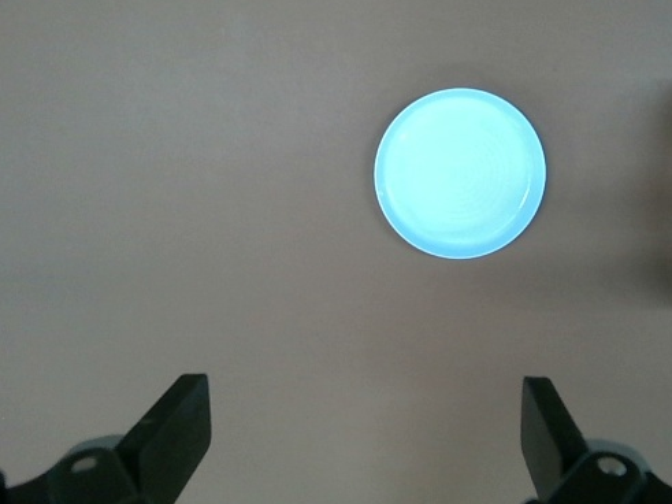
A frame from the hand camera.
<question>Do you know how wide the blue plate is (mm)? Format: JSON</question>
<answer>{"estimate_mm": 185}</answer>
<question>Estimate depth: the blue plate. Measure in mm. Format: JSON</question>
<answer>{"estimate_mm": 591}</answer>
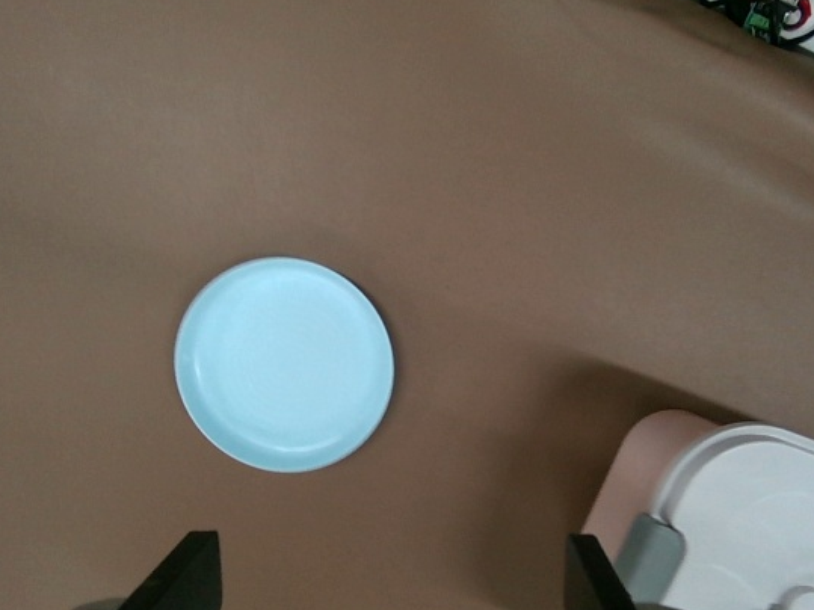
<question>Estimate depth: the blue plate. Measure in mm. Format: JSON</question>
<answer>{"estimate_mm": 512}</answer>
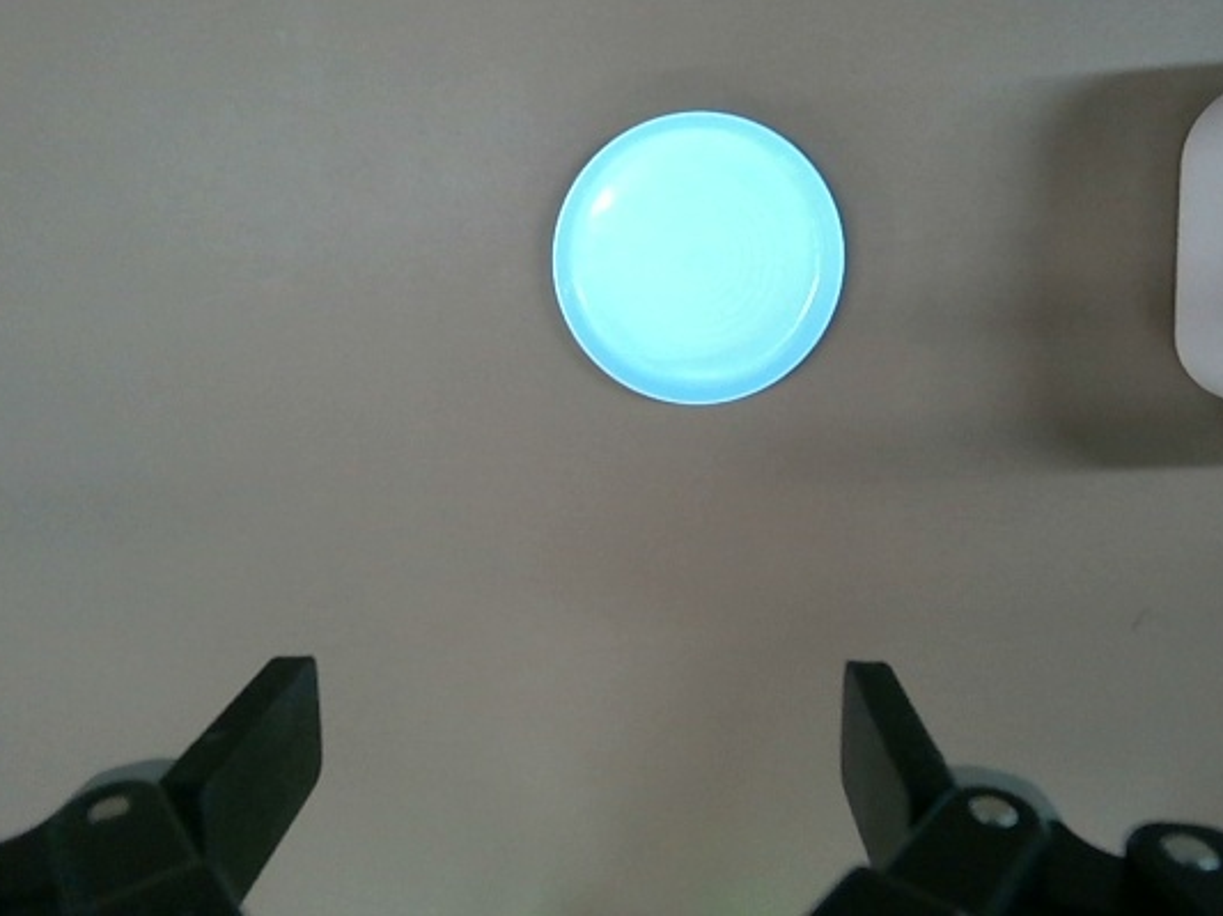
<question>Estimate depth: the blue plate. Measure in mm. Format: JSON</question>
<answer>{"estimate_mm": 580}</answer>
